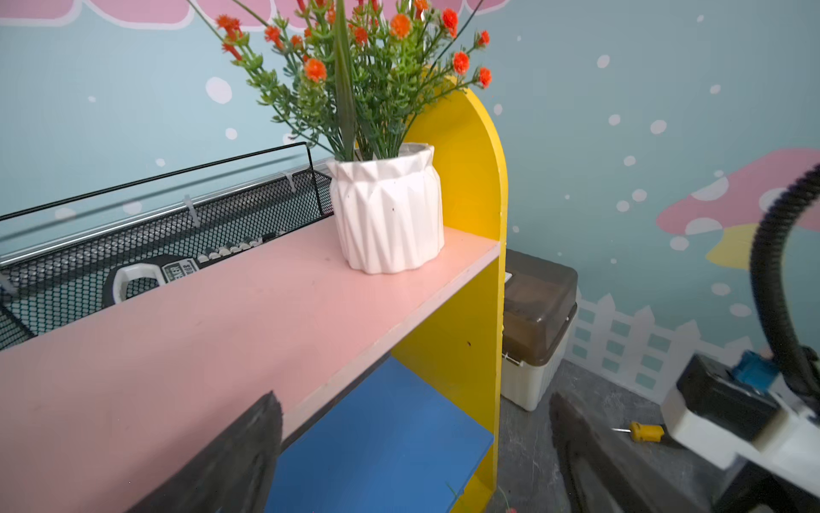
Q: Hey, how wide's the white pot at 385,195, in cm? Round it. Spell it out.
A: Eight centimetres.
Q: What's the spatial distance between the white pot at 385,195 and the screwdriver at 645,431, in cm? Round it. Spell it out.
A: Fifty-seven centimetres.
